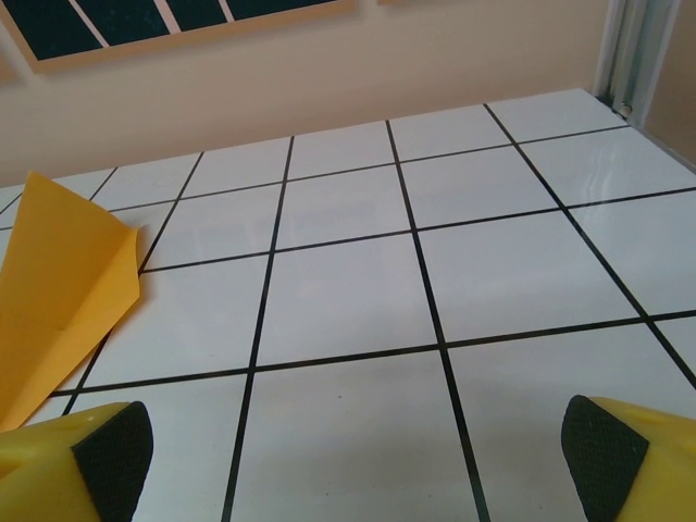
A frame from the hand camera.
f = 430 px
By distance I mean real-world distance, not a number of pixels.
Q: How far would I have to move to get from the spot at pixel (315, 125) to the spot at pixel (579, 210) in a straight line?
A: 28.5 cm
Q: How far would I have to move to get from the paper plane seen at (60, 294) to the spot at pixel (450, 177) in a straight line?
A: 28.9 cm
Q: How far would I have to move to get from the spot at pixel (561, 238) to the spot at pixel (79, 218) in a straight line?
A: 32.7 cm
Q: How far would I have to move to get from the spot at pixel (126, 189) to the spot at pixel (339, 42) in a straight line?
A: 25.5 cm
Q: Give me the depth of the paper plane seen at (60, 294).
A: 27.8 cm
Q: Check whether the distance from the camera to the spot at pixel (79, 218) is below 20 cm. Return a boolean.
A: false
